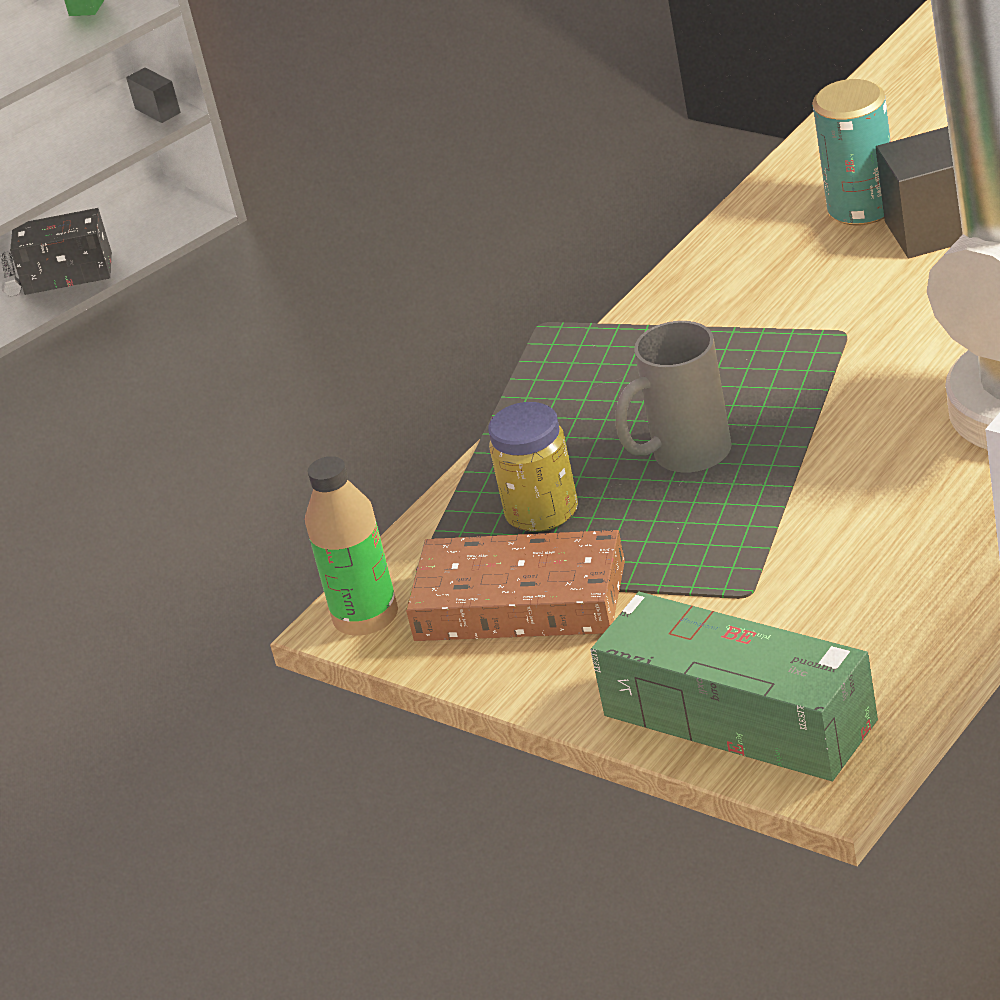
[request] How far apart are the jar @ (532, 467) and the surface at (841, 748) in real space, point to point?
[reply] Straight line: 1.3 ft.
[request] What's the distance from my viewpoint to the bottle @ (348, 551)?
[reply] 8.3 ft.
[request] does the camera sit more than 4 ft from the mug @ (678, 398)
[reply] Yes
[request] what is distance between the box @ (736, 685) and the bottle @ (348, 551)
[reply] Roughly 1.2 ft in a straight line.
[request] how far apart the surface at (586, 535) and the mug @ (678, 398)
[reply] Around 0.5 ft.
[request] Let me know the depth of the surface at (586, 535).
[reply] The depth is 8.4 ft.
